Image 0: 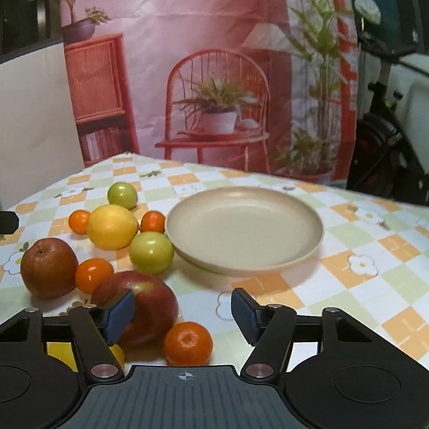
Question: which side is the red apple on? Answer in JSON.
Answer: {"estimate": "left"}

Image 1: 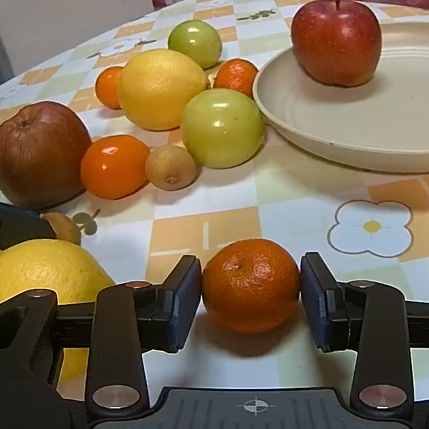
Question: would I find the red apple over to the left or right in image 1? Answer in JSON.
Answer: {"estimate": "right"}

